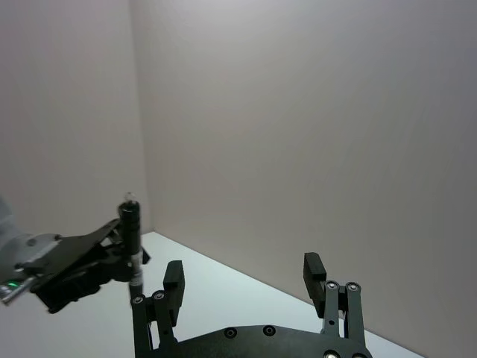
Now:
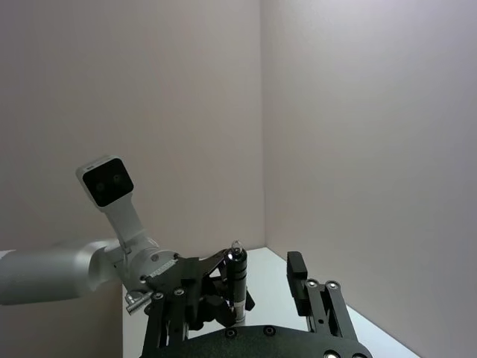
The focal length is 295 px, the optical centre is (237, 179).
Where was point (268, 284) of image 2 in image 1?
[158, 264]
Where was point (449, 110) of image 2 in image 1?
[297, 91]
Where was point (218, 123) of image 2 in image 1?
[88, 104]
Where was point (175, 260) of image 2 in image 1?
[58, 241]
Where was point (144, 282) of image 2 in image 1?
[21, 270]
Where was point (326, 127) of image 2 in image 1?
[202, 107]
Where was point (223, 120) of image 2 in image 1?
[95, 100]
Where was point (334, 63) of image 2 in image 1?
[205, 46]
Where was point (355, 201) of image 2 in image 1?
[231, 174]
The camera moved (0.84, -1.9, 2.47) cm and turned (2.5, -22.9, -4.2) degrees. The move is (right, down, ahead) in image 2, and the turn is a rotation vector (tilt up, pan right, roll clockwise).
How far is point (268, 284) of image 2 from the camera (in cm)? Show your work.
In image 1: (158, 264)
Lens distortion: small
Corrected for the turn = (158, 264) rotated by (-2.5, 22.9, 4.2) degrees = (271, 274)
Shift in y = 274 − 284 = -10 px
Pixels from centre = 274 − 179 = 95 px
Depth = (focal length × move down − pixels from centre × move ahead) / shift = (295 × (-1.9) − 95 × 2.47) / (-10) = (-560.5 − 234.65) / (-10) = -795.15 / (-10) = 79.5 cm
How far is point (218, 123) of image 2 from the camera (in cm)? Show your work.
In image 1: (88, 104)
Lens distortion: small
Corrected for the turn = (88, 104) rotated by (-2.5, 22.9, 4.2) degrees = (222, 119)
Shift in x = 222 − 218 = 4 px, too small to triangulate
Estimated depth ≈ 88.1 cm
